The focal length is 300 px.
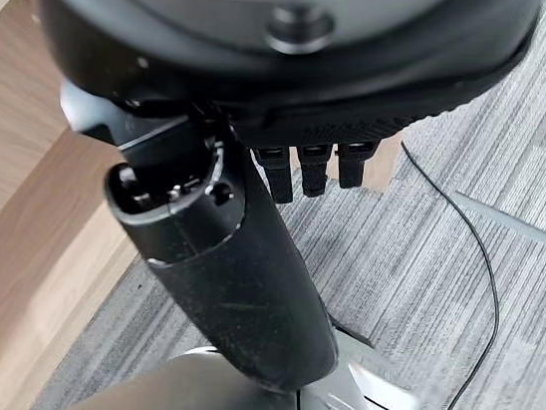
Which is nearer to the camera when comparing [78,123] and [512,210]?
[78,123]

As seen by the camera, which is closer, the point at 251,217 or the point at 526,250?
the point at 251,217

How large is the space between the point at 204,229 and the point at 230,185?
0.044ft

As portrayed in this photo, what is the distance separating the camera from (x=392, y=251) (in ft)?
1.805

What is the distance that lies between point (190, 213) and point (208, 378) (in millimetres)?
116

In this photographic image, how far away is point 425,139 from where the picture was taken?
601 millimetres

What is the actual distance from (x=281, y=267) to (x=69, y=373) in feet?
2.474

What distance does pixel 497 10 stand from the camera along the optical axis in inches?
1.78

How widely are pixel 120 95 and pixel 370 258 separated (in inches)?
21.68

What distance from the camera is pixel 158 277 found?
0.297ft

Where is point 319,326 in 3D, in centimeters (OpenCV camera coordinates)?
(2.0, 5.2, 12.5)

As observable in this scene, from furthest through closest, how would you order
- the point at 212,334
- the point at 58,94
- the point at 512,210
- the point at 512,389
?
1. the point at 58,94
2. the point at 512,210
3. the point at 512,389
4. the point at 212,334

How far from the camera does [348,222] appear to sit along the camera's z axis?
1.923 ft

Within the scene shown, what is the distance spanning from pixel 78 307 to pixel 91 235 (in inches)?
5.64

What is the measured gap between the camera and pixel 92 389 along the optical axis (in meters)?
0.602

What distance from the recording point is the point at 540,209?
0.514m

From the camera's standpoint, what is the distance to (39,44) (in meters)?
0.568

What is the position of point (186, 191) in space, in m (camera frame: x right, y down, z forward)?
(-0.022, -0.003, 0.078)

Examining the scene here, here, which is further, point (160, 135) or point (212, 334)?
point (212, 334)

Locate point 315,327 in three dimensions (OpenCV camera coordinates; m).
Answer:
(0.018, 0.051, 0.122)

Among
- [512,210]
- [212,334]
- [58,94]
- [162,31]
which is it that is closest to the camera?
[162,31]

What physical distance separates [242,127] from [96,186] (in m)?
0.701

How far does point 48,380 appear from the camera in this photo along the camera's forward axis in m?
0.623
